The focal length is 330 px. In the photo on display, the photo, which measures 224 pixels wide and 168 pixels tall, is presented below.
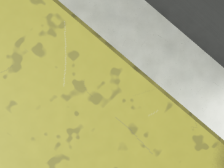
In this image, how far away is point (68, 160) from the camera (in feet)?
0.48

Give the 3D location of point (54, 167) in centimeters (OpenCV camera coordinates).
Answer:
(-2.6, 3.8, 14.6)

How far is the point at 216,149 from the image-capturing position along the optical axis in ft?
0.49

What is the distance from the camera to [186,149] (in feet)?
0.49

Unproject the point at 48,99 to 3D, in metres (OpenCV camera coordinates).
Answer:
(-0.029, 0.007, 0.148)

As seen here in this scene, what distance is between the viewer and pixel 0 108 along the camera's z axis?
147 mm

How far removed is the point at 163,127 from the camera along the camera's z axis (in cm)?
14.9

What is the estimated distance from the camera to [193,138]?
5.89 inches

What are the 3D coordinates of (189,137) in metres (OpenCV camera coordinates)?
(0.036, 0.025, 0.150)

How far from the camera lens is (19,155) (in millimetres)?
146

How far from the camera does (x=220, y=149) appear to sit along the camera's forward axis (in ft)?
0.49

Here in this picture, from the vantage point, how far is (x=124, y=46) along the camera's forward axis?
3.278ft
